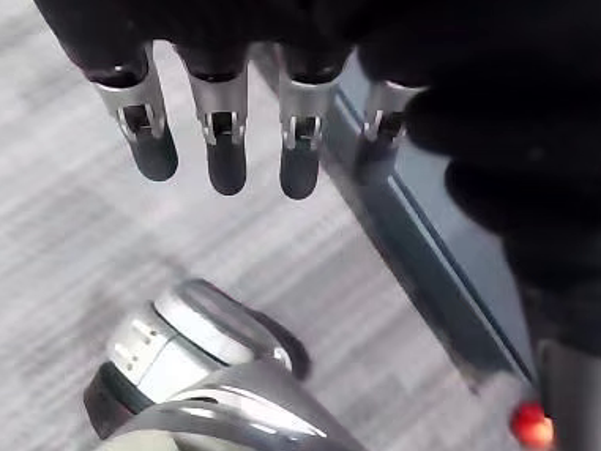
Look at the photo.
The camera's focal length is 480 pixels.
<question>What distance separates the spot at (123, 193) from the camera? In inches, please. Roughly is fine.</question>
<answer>23 in.</answer>
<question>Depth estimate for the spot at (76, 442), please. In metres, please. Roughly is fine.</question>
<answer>0.50 m.</answer>
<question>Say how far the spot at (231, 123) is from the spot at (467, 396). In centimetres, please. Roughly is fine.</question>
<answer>59 cm.</answer>
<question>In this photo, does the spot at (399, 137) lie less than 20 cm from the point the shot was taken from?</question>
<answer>Yes.</answer>
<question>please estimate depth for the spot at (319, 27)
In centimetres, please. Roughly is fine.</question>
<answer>8 cm.</answer>
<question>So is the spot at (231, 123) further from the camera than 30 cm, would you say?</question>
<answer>No.</answer>
